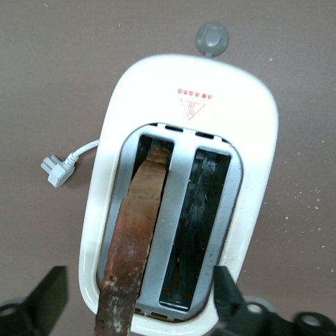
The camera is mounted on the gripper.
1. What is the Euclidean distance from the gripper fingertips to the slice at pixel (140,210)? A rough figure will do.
5 cm
